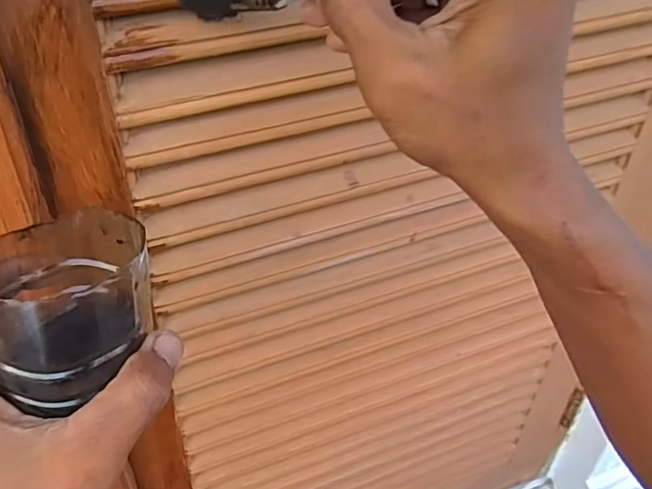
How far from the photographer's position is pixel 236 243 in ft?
1.263

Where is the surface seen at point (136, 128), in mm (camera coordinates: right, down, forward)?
(-119, -72, 309)

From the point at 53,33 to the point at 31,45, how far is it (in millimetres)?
13

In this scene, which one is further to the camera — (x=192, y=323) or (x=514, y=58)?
(x=192, y=323)

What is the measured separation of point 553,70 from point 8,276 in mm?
222

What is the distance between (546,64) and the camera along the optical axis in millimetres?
191

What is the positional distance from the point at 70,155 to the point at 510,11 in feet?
0.779

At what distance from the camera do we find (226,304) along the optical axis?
411mm

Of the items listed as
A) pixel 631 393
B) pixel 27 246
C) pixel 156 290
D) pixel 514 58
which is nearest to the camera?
pixel 514 58

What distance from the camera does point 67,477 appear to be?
169 mm

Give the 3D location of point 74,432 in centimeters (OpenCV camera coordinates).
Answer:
(-9.0, 6.8, 17.6)

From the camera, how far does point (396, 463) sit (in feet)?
2.287

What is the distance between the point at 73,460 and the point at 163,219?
202 millimetres

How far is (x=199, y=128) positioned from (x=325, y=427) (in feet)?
1.268

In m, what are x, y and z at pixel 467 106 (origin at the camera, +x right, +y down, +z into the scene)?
(0.046, -0.048, 0.191)

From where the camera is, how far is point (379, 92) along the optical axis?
19.2 cm

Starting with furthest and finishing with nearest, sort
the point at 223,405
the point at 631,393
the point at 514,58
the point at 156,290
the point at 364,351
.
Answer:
the point at 364,351
the point at 223,405
the point at 156,290
the point at 631,393
the point at 514,58

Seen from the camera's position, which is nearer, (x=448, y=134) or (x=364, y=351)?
(x=448, y=134)

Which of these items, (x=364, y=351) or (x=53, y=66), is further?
(x=364, y=351)

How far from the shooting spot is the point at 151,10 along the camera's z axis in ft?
0.908

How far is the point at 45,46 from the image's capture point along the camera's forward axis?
0.254 m

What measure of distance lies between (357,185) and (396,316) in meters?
0.171

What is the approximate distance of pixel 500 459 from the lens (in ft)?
2.652
